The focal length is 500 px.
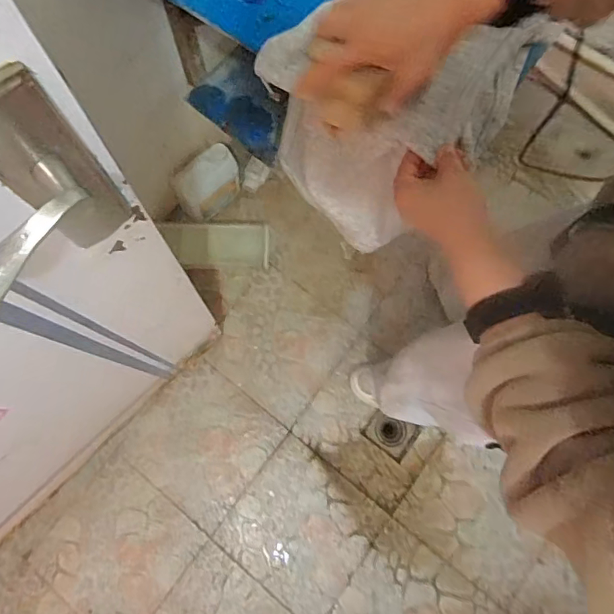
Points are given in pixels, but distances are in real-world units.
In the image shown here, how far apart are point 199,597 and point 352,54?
1136mm

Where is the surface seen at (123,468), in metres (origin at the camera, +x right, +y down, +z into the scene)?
(-0.429, 0.363, 1.169)

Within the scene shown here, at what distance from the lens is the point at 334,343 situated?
1.262 metres

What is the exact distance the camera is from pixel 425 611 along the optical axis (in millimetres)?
1158

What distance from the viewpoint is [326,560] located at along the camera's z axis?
118.0 centimetres

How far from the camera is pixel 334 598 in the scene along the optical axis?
1.167m

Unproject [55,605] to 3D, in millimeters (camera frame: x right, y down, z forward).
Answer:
(-544, 626, 1102)

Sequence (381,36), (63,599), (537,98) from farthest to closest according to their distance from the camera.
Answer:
(537,98) → (63,599) → (381,36)

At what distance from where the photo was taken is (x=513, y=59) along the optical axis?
0.506 meters

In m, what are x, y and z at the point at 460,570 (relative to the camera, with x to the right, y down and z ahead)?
(0.305, 0.534, 1.176)

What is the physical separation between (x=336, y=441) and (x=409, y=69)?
965mm

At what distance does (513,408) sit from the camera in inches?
14.45

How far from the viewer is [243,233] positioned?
1.254 m

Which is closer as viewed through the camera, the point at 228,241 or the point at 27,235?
the point at 27,235

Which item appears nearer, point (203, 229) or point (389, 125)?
point (389, 125)

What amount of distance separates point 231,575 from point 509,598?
1.879 ft

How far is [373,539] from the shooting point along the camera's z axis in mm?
1189

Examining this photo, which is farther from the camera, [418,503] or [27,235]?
[418,503]

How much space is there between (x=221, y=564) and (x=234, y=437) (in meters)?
0.261

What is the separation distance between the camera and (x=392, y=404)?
3.593 ft

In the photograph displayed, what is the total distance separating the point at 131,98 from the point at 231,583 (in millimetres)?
1034

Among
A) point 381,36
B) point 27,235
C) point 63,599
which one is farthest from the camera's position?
point 63,599

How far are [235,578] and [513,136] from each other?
1.250 meters
